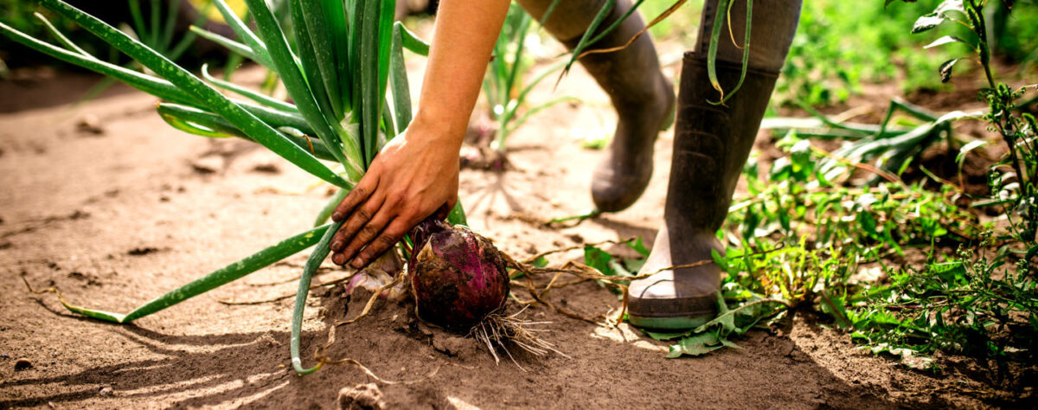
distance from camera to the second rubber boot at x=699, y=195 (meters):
0.877
